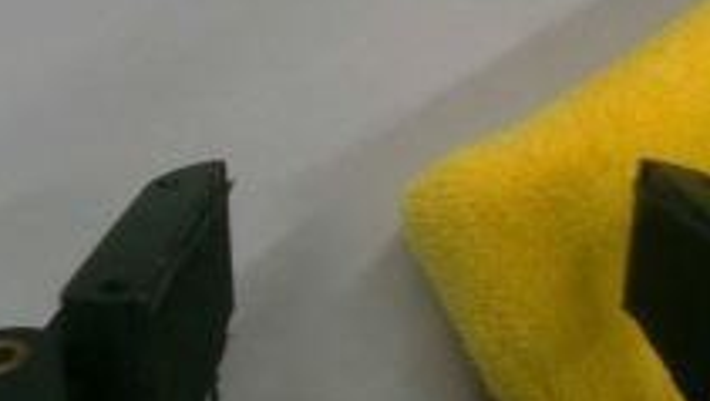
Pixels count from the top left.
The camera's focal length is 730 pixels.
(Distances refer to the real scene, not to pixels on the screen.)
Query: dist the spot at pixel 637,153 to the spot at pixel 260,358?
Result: 2.8in
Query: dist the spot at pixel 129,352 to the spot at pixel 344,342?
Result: 2.6in
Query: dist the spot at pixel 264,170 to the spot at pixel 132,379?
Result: 3.0in
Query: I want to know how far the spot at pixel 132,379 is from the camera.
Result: 2.7in
